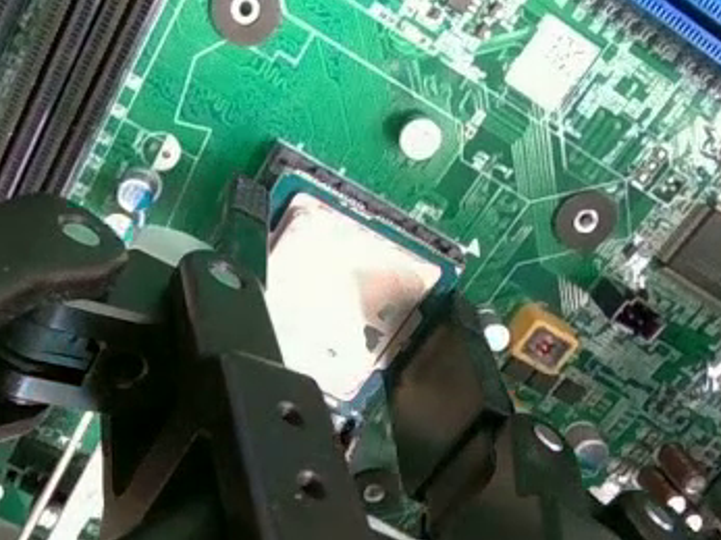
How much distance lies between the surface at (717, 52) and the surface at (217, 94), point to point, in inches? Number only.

3.4

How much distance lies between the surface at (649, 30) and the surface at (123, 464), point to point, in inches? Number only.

4.6

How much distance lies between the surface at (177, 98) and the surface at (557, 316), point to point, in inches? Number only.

3.4

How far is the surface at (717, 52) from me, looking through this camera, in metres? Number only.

0.144

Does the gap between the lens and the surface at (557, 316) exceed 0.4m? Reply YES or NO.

NO

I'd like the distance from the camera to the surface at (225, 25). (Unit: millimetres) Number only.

144

